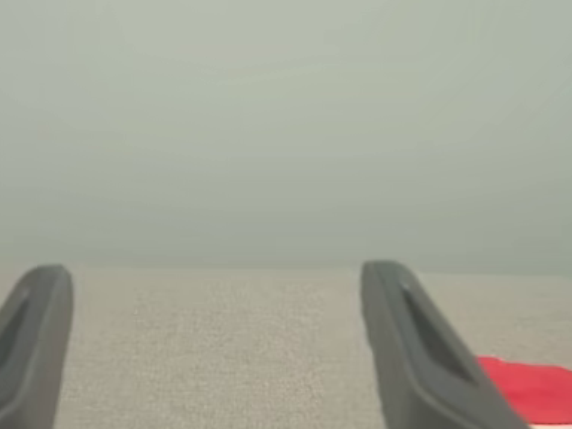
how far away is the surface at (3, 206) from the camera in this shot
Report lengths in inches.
That's 34 inches.

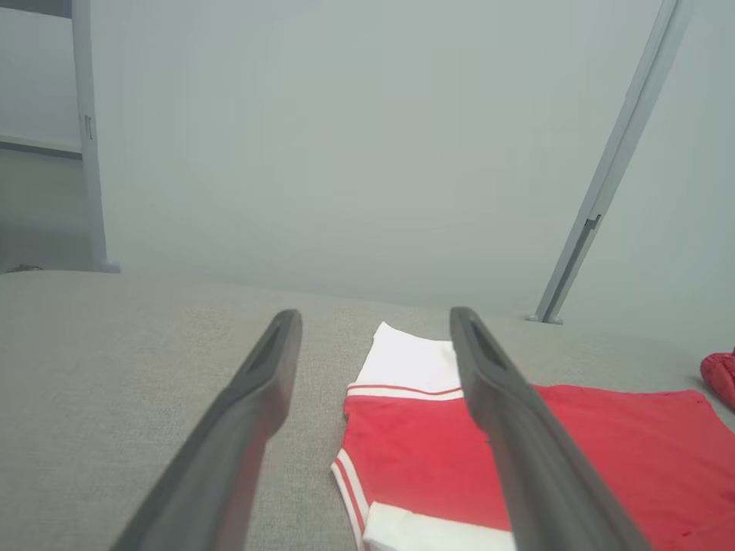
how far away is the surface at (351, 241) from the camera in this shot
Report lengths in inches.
That's 31 inches.

